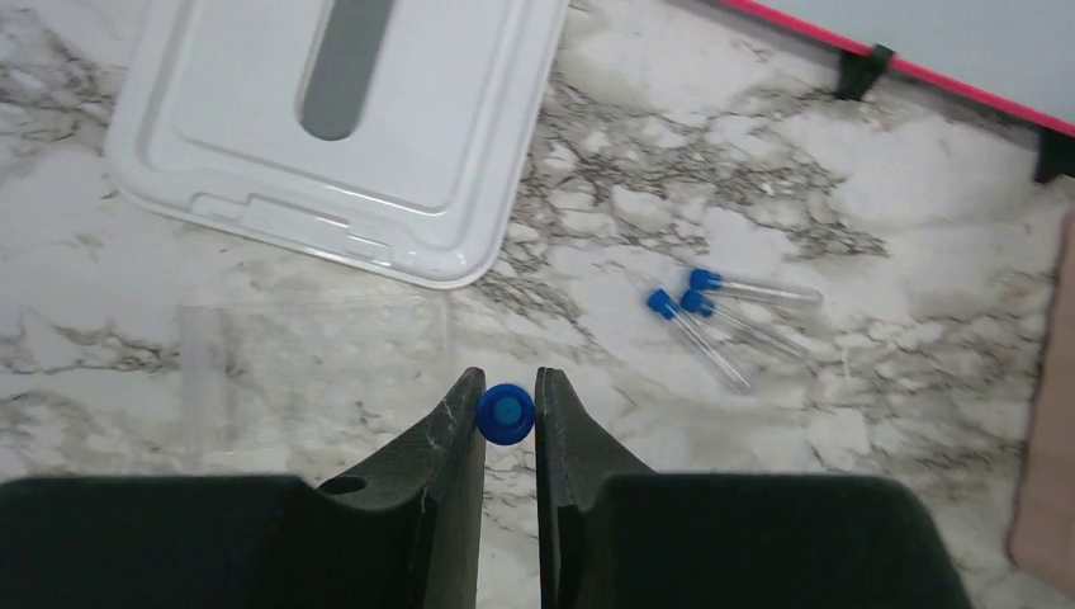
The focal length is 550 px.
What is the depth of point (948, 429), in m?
0.349
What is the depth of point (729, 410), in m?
0.333
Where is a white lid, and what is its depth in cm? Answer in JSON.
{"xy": [386, 199], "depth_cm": 30.1}
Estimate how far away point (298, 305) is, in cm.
30.6
